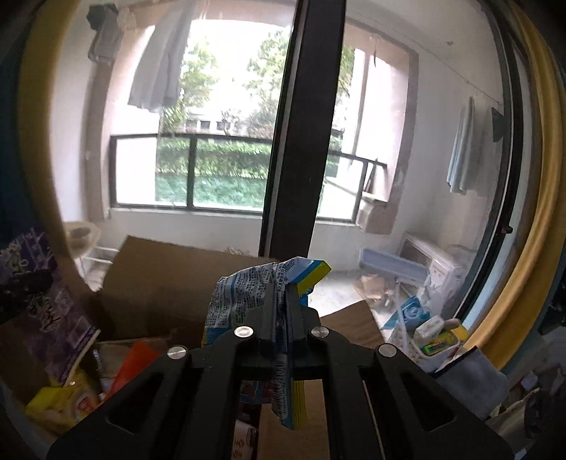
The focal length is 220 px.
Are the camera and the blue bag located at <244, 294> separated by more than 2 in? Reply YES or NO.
YES
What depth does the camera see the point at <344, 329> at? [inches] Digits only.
7.2
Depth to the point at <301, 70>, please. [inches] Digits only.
9.5
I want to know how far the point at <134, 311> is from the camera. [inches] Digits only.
9.2
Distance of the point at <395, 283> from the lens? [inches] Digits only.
13.0
